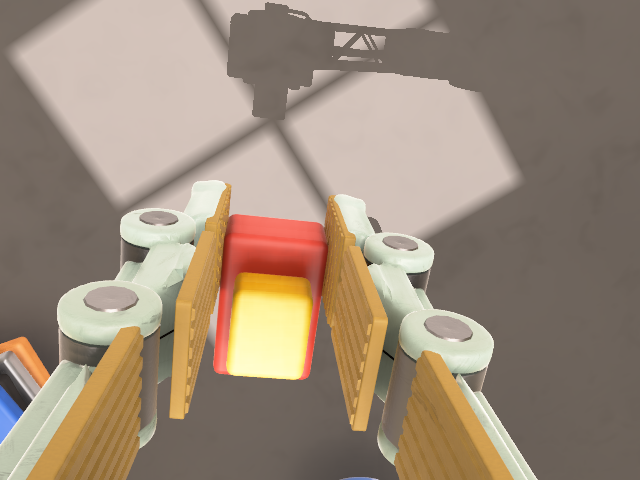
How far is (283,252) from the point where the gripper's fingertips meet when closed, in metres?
0.003

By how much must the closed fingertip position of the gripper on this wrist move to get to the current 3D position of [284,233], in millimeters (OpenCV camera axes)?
(3, -7, 6)

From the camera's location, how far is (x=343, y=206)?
210 mm

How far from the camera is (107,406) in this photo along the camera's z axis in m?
0.103

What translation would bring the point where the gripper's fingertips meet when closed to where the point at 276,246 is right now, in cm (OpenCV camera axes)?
(0.0, -0.3, 0.1)

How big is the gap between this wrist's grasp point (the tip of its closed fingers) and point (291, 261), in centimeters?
0.7

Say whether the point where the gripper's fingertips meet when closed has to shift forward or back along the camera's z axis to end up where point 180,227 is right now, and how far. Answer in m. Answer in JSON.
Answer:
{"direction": "back", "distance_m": 0.034}

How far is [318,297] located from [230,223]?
0.040 meters

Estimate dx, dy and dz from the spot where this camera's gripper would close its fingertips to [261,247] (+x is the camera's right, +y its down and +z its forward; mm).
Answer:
(-5, -3, 1)

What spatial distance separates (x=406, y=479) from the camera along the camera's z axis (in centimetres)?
13.1

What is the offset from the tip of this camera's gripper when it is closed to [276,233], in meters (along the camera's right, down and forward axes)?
(0.000, -0.007, 0.005)

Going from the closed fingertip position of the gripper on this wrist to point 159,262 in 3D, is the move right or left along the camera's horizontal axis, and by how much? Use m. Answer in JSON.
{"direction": "left", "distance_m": 0.026}

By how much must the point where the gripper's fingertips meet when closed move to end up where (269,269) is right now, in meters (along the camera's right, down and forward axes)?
(-0.002, 0.005, 0.004)

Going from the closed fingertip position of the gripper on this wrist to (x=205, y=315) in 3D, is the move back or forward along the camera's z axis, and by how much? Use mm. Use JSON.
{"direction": "back", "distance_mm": 39}

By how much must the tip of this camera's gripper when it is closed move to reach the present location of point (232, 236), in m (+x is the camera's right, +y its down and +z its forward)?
(-0.015, -0.006, 0.000)

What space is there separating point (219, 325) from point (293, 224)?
45 millimetres

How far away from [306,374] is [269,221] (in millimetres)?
58

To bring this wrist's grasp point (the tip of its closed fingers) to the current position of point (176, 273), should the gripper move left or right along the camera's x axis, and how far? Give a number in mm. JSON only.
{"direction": "left", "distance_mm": 20}

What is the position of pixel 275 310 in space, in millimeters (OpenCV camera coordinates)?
(-14, 22, 195)

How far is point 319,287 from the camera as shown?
0.700 feet
